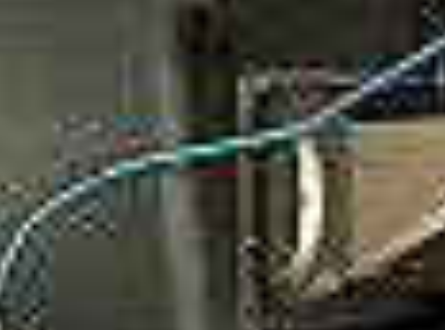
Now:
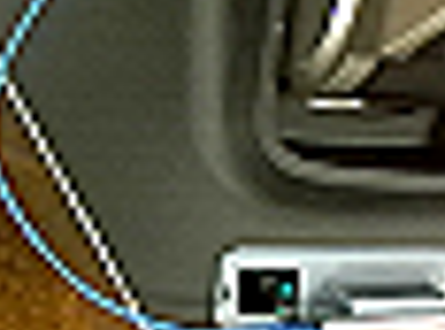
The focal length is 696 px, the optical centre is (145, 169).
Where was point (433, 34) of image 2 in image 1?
[396, 256]
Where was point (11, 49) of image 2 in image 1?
out of view
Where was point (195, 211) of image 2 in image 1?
out of view
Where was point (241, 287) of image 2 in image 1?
out of view
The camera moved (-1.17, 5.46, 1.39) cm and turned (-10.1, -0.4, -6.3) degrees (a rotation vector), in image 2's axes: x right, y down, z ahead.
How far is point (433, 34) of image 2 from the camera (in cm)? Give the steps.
In image 1: (396, 256)
Lens distortion: small
Without the rotation = (396, 256) rotated by (10.1, 0.4, 6.3) degrees = (395, 160)
Parallax in y = 160 - 34 = 126 px
Pixels from centre = 160 - 169 = -9 px
Depth = (focal length * move down - pixels from centre * move ahead) / parallax = (696 * 5.46 - (-9) * 1.39) / 126 = (3800.16 - (-12.51)) / 126 = 3812.67 / 126 = 30.3 cm
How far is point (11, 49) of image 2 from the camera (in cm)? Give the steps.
In image 1: out of view, so can't triangulate
Depth by eye ~ 37.0 cm
